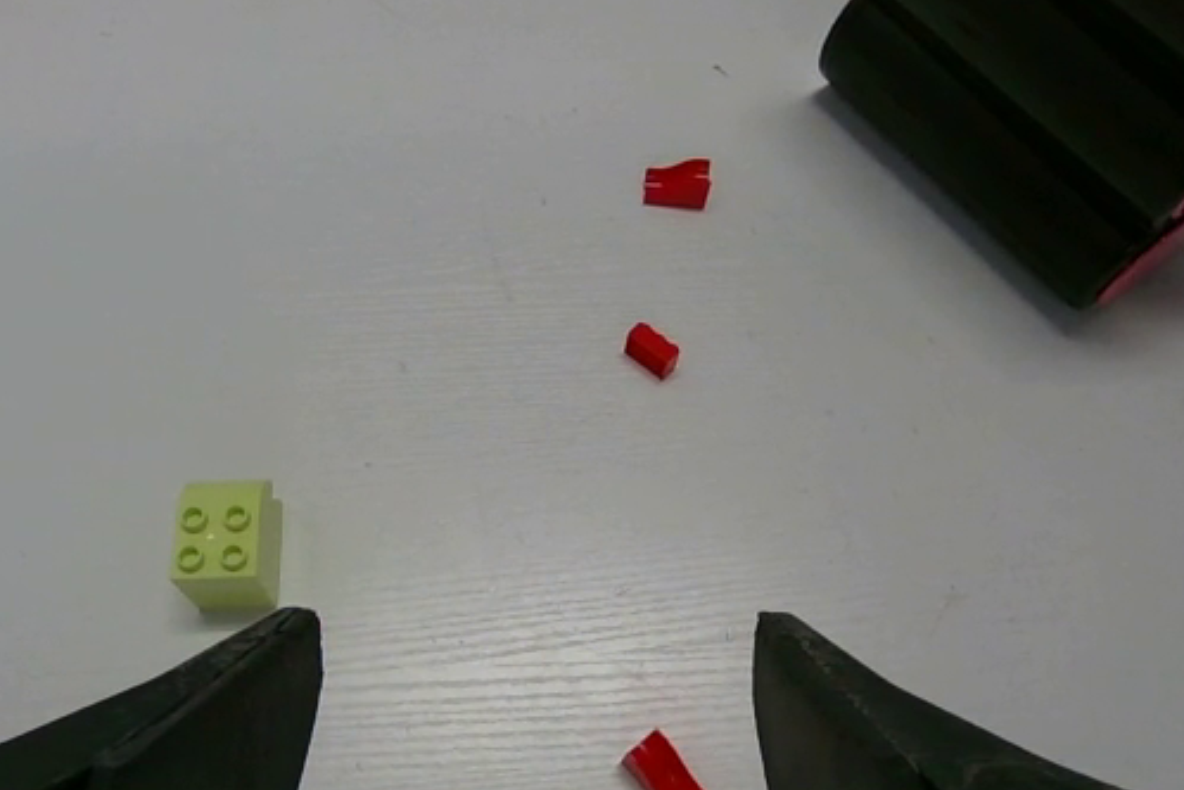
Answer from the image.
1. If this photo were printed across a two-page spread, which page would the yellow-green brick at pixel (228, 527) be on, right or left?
left
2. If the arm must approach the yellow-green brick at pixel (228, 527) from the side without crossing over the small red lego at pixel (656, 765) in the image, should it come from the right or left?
left
